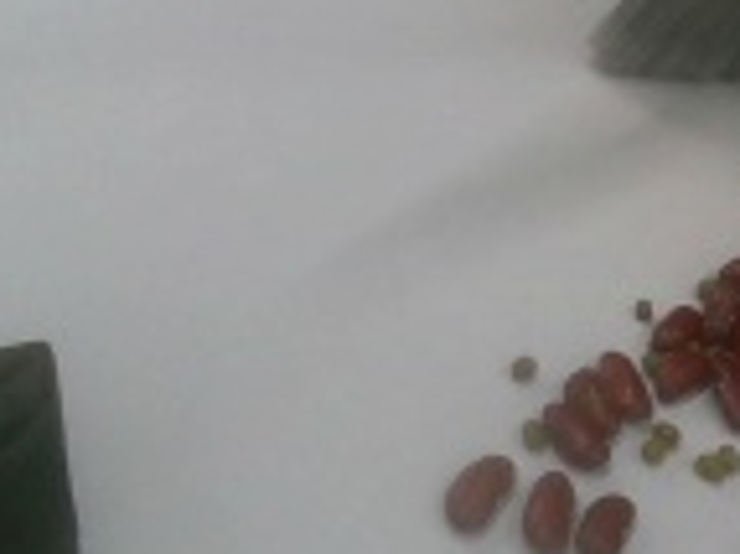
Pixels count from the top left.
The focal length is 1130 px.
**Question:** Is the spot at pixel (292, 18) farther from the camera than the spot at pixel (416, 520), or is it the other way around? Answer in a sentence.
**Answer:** The spot at pixel (292, 18) lies farther out.

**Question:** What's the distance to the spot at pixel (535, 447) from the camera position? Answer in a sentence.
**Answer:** The camera is 8.1 in from the spot at pixel (535, 447).

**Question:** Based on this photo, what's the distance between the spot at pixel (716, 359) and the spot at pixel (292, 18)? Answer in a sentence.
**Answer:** The distance is about 6.3 in.

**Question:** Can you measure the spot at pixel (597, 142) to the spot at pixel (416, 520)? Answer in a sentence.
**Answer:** I'd say 5.1 in.

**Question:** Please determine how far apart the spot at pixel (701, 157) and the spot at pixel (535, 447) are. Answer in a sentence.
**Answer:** It's about 4.4 in.

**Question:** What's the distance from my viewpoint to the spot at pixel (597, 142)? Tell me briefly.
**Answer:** 11.2 in, roughly.

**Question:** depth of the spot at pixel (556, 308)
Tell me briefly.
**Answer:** Approximately 9.2 in.

